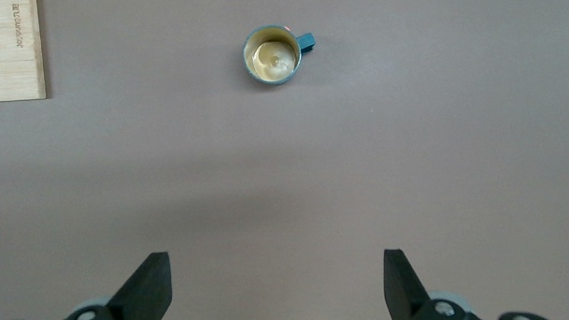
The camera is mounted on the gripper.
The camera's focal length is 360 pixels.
Question: To grab the handle, do I steer left or right? Reply in plain English.
Answer: The side of the gripper that the handle is on is the right.

Question: how much further forward from the jaw tips to the handle
Reply in plain English.
Answer: The fingertips would draw even with the handle after a forward move of 0.408 m.

